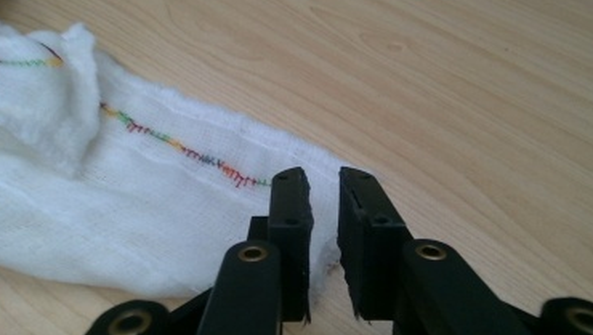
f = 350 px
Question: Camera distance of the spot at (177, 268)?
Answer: It's about 5 inches away.

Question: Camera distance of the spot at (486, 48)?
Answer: It's about 9 inches away.

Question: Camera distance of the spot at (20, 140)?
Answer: It's about 5 inches away.

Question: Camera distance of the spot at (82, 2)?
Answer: It's about 8 inches away.

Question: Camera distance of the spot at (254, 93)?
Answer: It's about 7 inches away.

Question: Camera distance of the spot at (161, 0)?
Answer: It's about 9 inches away.

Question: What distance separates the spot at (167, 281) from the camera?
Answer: About 4 inches.

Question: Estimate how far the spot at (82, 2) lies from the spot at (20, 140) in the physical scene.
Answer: They're about 5 inches apart.

